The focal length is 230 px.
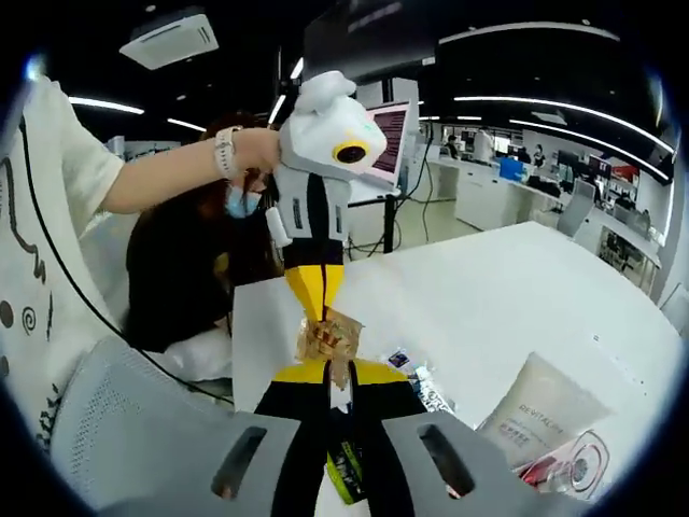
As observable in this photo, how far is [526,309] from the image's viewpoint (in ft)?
1.05

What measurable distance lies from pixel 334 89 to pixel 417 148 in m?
3.67

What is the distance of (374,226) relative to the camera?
2209mm

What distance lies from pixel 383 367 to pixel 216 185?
1.575 feet

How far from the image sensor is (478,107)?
3589mm

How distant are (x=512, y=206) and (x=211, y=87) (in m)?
4.81

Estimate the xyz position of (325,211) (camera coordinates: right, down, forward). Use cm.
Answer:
(-1.4, -4.2, 19.9)

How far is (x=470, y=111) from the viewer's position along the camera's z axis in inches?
146.19

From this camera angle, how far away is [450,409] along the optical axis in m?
0.20

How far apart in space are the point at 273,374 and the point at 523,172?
272.3 centimetres

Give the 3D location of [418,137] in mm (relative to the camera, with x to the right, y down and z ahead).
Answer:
(1355, -2148, 3446)

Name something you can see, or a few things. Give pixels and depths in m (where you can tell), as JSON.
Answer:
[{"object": "white tube", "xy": [544, 404]}, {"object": "gold-brown foil sachet", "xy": [328, 336], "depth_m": 0.177}]

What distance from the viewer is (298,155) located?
0.16m

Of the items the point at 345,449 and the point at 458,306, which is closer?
the point at 345,449

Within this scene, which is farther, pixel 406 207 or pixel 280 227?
pixel 406 207

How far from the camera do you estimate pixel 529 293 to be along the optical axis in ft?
1.18

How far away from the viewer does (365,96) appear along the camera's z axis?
3562 millimetres

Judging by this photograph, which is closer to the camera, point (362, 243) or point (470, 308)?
point (470, 308)
